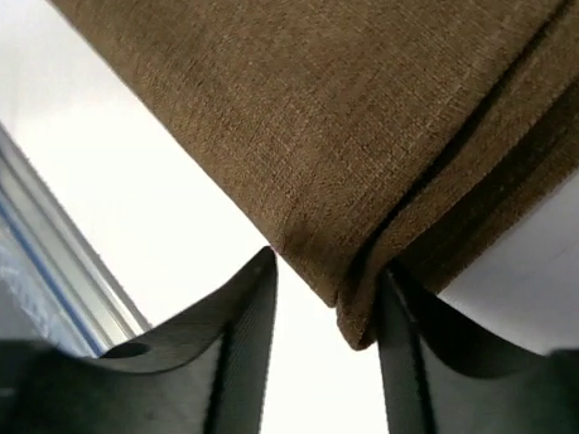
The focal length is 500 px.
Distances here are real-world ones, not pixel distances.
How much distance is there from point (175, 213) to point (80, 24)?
0.08 meters

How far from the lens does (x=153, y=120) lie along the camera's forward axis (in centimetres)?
20.9

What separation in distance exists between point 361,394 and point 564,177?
10.7 centimetres

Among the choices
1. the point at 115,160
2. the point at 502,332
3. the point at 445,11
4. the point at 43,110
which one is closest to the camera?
the point at 445,11

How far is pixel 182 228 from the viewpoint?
22.0 cm

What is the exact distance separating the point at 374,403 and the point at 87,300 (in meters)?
0.21

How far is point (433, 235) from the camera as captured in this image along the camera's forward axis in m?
0.12

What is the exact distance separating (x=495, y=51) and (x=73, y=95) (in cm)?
21.1

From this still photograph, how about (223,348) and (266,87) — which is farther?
(266,87)

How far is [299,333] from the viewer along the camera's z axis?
188 millimetres

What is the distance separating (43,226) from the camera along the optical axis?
0.33 metres

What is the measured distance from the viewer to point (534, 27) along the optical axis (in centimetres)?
9.8

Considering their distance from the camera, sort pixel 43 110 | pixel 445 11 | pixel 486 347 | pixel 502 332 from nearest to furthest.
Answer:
pixel 486 347, pixel 445 11, pixel 502 332, pixel 43 110

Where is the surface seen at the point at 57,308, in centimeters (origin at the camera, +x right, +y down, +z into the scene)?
(-15.8, 6.2, 35.2)

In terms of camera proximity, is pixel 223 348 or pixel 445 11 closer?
pixel 223 348

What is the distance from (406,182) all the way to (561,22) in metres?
0.05

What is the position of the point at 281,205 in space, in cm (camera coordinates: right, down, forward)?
(-0.2, -0.4, 14.9)

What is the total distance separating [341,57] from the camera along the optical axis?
127 mm

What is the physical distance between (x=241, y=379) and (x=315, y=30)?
0.09 metres

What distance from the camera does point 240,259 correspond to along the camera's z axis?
0.652ft

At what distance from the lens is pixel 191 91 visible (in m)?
0.16

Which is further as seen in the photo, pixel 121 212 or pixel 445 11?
pixel 121 212

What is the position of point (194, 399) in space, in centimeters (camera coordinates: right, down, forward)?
(-1.2, 2.3, 6.5)
